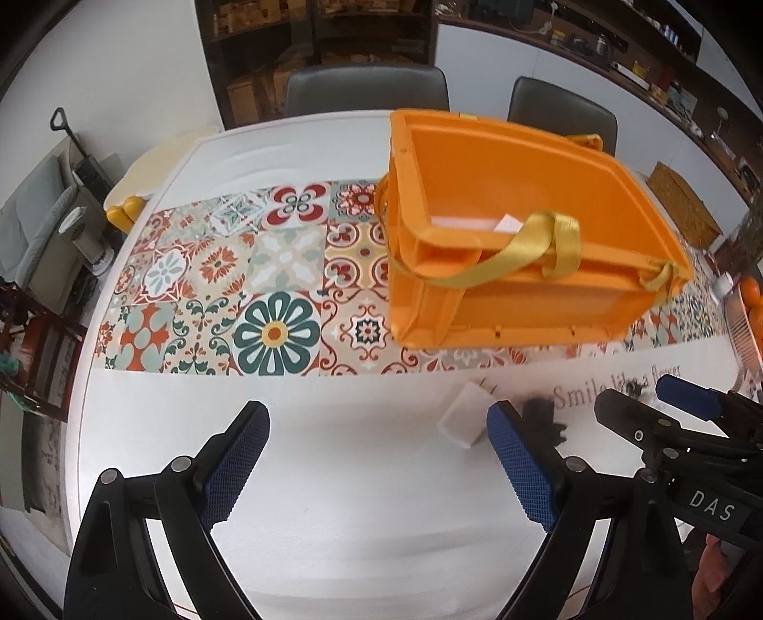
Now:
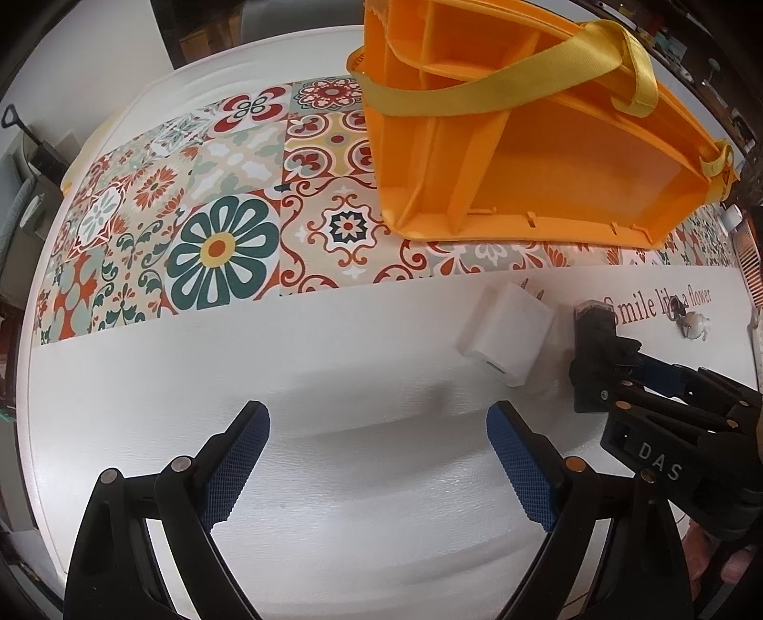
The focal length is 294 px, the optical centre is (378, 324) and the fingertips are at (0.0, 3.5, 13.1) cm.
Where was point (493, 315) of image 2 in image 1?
[453, 406]
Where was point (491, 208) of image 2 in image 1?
[466, 325]
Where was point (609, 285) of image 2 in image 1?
[561, 376]
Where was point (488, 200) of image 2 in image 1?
[463, 320]
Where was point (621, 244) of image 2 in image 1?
[580, 341]
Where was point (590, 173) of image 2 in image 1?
[542, 301]
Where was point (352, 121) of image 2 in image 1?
[376, 234]
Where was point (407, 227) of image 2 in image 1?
[407, 338]
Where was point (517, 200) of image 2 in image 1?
[487, 318]
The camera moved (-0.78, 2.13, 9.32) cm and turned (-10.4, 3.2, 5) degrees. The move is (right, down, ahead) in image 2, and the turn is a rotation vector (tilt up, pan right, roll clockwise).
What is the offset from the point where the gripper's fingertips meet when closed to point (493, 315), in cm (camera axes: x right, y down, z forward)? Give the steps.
In image 1: (453, 406)
Lens distortion: small
Corrected for the turn = (453, 406) rotated by (10.4, -3.2, -5) degrees = (438, 344)
Disparity in x = 438 - 493 = -55 px
Pixels from centre = 438 - 378 = 60 px
Depth = (focal length × move right - pixels from centre × move ahead) / disparity = (294 × (-0.78) - 60 × 9.32) / (-55) = (-229.32 - 559.2) / (-55) = -788.52 / (-55) = 14.3 cm
Right of the camera ≈ 5.9 cm
Down from the camera ≈ -0.5 cm
Offset = (right, down, depth) - fingertips = (5.9, -0.5, 14.3) - (0.0, 3.5, 13.1) = (5.9, -4.0, 1.2) cm
If I closed now, would that point be between the fingertips? no
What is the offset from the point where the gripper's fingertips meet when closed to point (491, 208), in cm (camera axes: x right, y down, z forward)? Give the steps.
In image 1: (466, 325)
Lens distortion: too large to triangulate
Depth by eye ≈ 16.7 cm
Right of the camera ≈ 7.2 cm
Down from the camera ≈ -7.4 cm
Offset = (right, down, depth) - fingertips = (7.2, -7.4, 16.7) - (0.0, 3.5, 13.1) = (7.2, -10.9, 3.6) cm
If I closed now, would that point be between the fingertips? no
